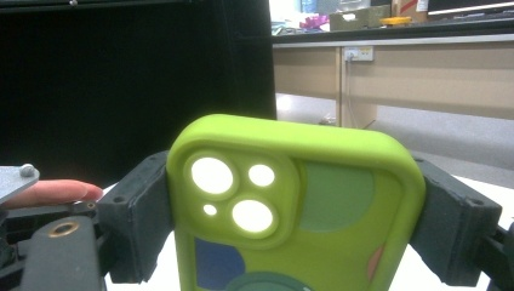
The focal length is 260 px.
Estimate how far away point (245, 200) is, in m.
0.084
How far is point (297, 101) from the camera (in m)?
2.905
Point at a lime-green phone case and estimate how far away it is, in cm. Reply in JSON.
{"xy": [298, 195], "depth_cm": 8.1}
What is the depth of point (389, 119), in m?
2.169
